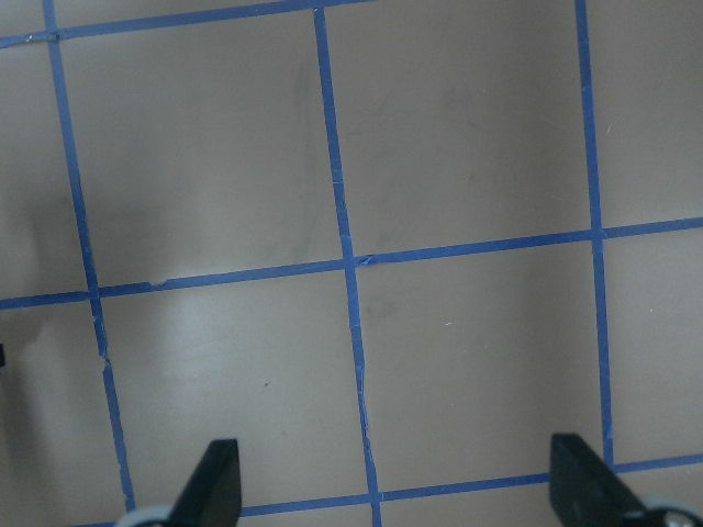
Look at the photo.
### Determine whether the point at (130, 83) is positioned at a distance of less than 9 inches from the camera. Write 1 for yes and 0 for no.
0

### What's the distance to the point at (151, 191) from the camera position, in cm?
The depth is 47.2 centimetres.

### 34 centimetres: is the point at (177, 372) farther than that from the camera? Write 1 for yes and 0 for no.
1

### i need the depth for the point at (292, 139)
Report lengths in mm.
I'd say 469 millimetres.

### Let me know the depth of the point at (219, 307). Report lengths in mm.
I'd say 484 millimetres.

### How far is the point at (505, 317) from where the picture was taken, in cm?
Looks like 48.7 centimetres.

